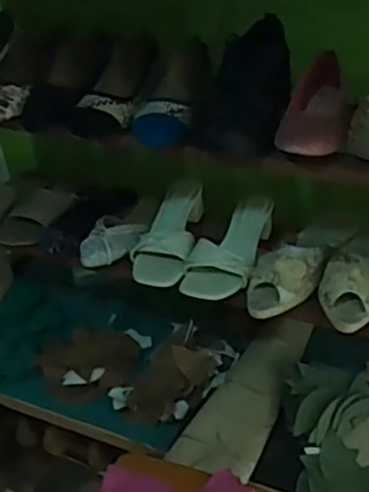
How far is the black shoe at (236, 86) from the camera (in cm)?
87.1
